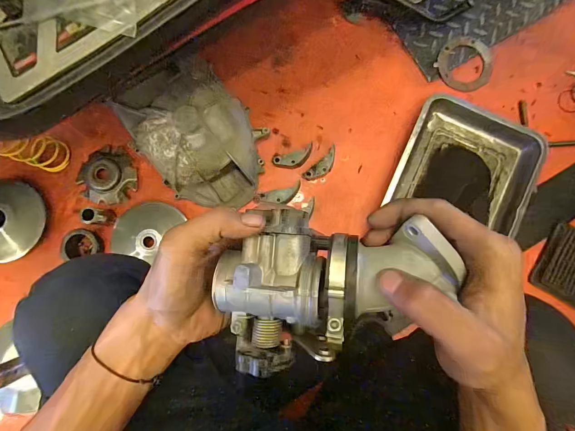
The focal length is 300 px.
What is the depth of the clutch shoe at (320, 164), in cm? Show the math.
Opposite edges: (302, 178), (335, 147)
Actual span parallel to the image plane ≈ 9.1 cm
Span in the image = sqrt((335 - 302)^2 + (178 - 147)^2) = 45 px
Depth = focal length * actual span / span in the image = 300 * 9.1 / 45 = 60.7 cm
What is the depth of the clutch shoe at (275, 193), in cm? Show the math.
Opposite edges: (255, 198), (300, 183)
Actual span parallel to the image plane ≈ 9.4 cm
Span in the image = sqrt((300 - 255)^2 + (198 - 183)^2) = 47 px
Depth = focal length * actual span / span in the image = 300 * 9.4 / 47 = 60.0 cm
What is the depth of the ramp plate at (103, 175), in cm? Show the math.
Opposite edges: (76, 178), (138, 178)
Actual span parallel to the image plane ≈ 12.3 cm
Span in the image = 138 - 76 = 62 px
Depth = focal length * actual span / span in the image = 300 * 12.3 / 62 = 59.5 cm
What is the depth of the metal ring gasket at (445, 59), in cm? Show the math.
Opposite edges: (433, 64), (492, 64)
Actual span parallel to the image plane ≈ 12.8 cm
Span in the image = 492 - 433 = 59 px
Depth = focal length * actual span / span in the image = 300 * 12.8 / 59 = 65.1 cm
